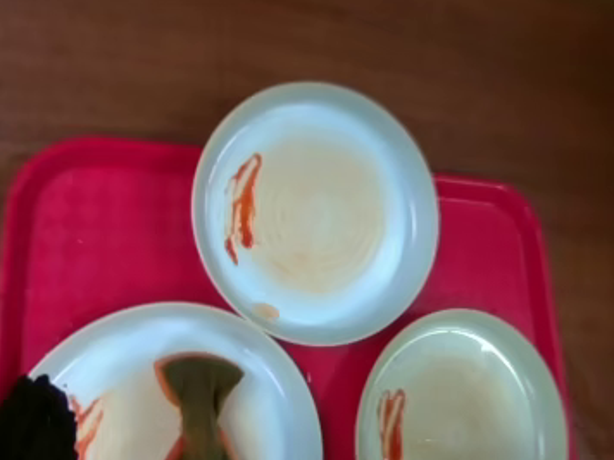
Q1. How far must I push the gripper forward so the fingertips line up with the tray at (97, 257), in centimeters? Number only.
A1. 23.0

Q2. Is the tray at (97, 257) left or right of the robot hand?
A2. left

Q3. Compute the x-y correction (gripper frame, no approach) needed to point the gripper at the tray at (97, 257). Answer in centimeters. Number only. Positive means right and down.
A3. (-15.7, 10.5)

